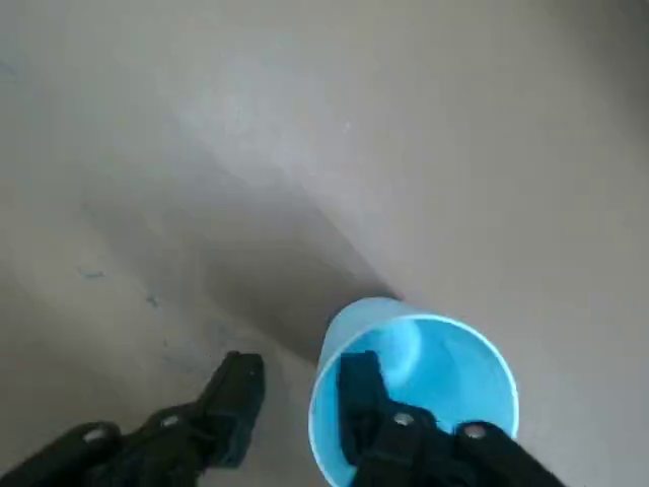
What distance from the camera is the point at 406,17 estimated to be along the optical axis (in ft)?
0.684

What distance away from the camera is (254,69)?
20.4 cm

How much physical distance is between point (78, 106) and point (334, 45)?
135mm

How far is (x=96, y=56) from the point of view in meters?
0.196

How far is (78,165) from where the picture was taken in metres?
0.200

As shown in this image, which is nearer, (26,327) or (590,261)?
(26,327)

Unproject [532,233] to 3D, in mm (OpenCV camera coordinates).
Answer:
(118, -8, 225)

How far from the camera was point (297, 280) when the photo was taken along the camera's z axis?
215 mm

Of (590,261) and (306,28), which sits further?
(590,261)

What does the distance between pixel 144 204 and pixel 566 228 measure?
0.774 feet

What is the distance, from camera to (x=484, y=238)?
222 millimetres

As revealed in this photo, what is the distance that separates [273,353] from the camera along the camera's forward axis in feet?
0.711

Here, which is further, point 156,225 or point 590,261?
point 590,261

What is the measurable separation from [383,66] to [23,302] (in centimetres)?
22.7

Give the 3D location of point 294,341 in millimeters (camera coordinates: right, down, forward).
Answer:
(-18, 52, 217)

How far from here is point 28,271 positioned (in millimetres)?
202

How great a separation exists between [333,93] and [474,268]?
124 millimetres

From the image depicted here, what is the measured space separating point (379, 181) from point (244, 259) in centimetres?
8.4

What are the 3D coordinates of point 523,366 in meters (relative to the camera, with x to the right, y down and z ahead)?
(0.116, 0.071, 0.231)

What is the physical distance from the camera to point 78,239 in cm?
20.3

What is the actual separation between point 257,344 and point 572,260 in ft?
0.618
